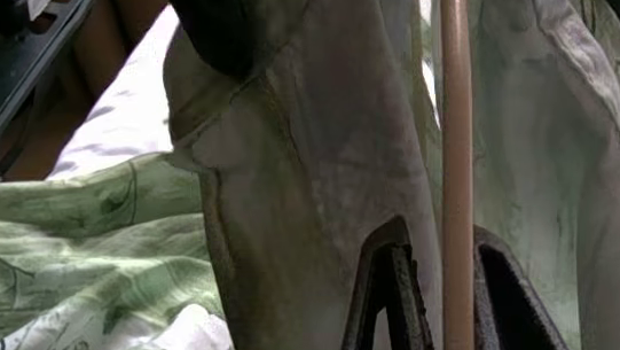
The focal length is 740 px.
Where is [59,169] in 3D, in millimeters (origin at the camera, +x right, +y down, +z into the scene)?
(-169, -2, 520)

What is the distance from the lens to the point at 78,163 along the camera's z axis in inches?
20.03

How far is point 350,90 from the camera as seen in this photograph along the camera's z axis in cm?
13.4

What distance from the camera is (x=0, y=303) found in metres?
0.368

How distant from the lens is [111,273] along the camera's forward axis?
1.164ft

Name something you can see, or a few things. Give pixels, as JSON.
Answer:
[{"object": "hanger", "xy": [457, 141]}]

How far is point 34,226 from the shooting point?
1.354ft

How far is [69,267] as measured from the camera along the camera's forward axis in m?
0.365

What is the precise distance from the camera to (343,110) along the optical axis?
0.443 feet

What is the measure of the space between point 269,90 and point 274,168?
14mm

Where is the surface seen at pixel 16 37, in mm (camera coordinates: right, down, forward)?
(-223, -103, 604)

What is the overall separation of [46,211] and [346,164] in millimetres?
321

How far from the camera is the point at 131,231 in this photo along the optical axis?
409 millimetres

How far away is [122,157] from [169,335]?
0.688 ft
